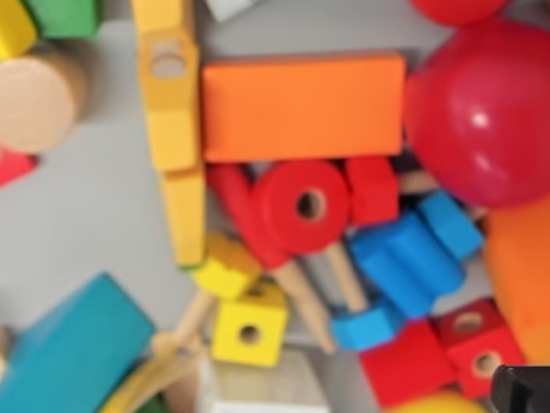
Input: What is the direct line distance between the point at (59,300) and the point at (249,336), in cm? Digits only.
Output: 10.1
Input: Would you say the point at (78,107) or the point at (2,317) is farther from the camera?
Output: point at (2,317)
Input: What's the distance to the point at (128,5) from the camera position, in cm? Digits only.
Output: 35.4
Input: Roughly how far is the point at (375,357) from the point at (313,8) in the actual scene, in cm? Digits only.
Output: 17.9
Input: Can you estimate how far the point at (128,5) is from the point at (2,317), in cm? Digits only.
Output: 17.7
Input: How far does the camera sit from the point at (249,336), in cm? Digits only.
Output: 39.9
